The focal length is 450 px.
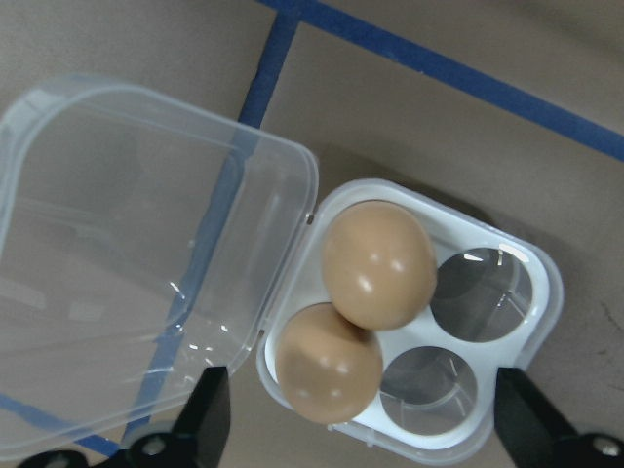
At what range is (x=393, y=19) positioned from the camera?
188 millimetres

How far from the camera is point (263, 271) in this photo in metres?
0.21

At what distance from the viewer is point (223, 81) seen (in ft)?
0.64

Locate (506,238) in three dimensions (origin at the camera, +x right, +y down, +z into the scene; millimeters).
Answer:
(72, 1, 170)

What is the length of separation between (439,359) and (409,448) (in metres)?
0.04

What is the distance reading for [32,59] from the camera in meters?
0.20

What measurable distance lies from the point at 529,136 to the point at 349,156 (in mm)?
78

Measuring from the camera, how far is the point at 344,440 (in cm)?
22.9

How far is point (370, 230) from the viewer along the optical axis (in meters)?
0.15

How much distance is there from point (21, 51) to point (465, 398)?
0.809ft

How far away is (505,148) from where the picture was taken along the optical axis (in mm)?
196

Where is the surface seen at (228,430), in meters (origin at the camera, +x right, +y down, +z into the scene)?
(-0.028, 0.063, 0.144)

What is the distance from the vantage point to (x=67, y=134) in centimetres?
20.2

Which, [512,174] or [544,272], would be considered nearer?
[544,272]

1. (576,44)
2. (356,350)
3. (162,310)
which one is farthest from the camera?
(162,310)

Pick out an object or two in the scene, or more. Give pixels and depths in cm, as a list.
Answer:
- small white four-cup tray [548,292]: 17.4 cm

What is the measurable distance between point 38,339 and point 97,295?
0.03 meters

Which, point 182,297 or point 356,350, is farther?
point 182,297
